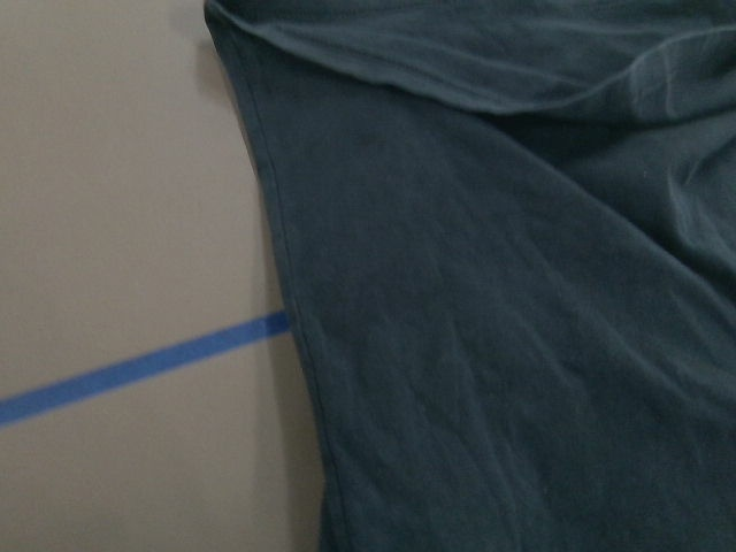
Prompt: In terms of distance from the camera, does the surface at (623, 237) exceed the surface at (314, 391)? True or false?
Response: True.

Prompt: In terms of distance from the camera, does the surface at (604, 503) exceed the surface at (93, 30)? True or false?
Response: False.

Prompt: What's the distance to the surface at (77, 60) from the camera position? Roughly is fine. Answer in a sentence.
Response: It's roughly 26cm from the lens.

Prompt: From this vantage point, how far off is the surface at (656, 342)? Roughly is fine. Answer in a sentence.
Response: The surface at (656, 342) sits about 25cm away.

Prompt: What's the distance from my viewpoint to the surface at (575, 301)? Roughly is fine. Answer in a sentence.
Response: It's about 25cm away.

